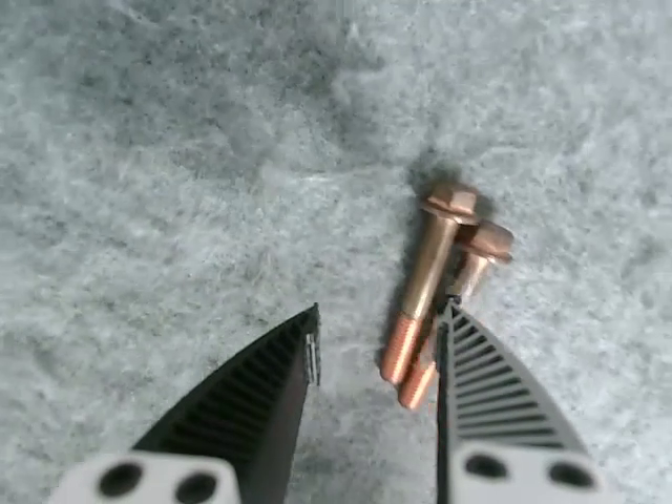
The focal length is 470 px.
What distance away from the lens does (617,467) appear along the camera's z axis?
205mm

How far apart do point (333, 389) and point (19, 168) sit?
4.94 inches

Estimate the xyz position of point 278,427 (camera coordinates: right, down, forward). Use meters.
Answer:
(-0.012, 0.037, 0.099)

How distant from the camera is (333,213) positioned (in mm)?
158

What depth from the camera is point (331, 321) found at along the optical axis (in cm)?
16.9

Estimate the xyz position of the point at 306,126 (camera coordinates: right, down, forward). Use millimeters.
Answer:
(-9, -39, 148)

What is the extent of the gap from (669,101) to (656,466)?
15.6cm

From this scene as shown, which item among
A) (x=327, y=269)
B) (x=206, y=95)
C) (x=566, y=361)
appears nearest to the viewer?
(x=206, y=95)

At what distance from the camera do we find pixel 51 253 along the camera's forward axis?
15.0 cm

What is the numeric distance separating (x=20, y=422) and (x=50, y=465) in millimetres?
21

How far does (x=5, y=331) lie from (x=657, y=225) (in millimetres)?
230

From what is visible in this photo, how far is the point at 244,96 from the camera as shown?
0.470 ft

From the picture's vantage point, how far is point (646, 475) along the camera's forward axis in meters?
0.209

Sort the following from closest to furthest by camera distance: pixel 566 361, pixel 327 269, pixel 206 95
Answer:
pixel 206 95, pixel 327 269, pixel 566 361

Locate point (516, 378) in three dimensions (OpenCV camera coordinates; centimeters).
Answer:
(3.7, 2.6, 9.8)

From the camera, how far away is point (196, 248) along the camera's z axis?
15.5 cm

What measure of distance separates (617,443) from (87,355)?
21.3 cm

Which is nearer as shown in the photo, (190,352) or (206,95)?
(206,95)

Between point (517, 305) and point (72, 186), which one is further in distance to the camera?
point (517, 305)

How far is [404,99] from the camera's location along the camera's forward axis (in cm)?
15.0

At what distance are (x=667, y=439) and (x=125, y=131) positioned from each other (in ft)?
0.804

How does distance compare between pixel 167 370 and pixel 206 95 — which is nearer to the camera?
pixel 206 95

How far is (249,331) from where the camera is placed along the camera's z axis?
0.166m
